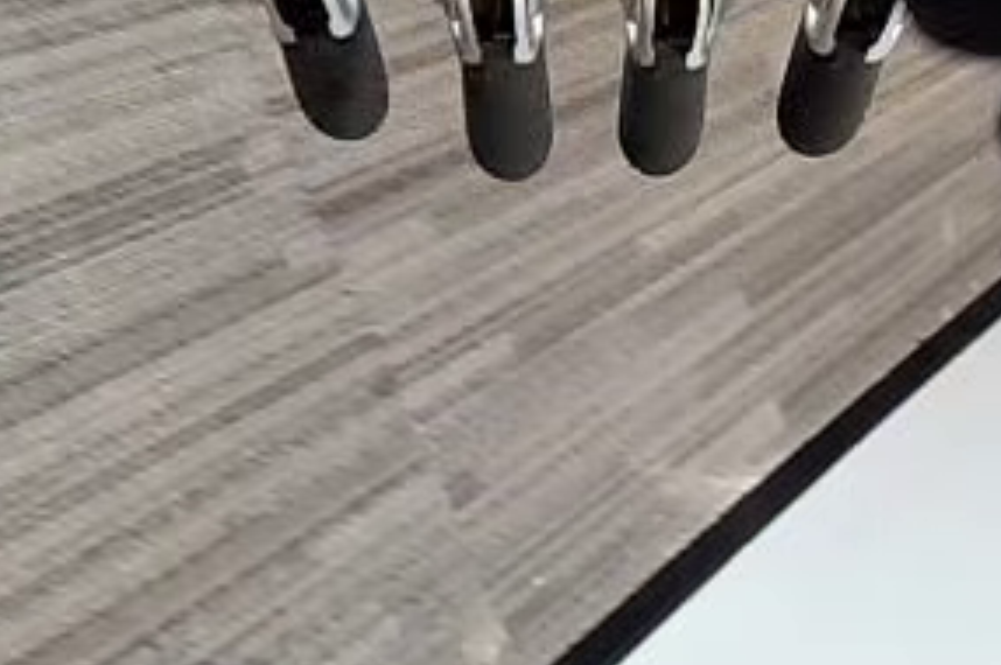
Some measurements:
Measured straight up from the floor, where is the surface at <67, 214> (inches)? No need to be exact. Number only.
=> 0
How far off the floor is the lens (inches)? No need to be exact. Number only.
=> 26
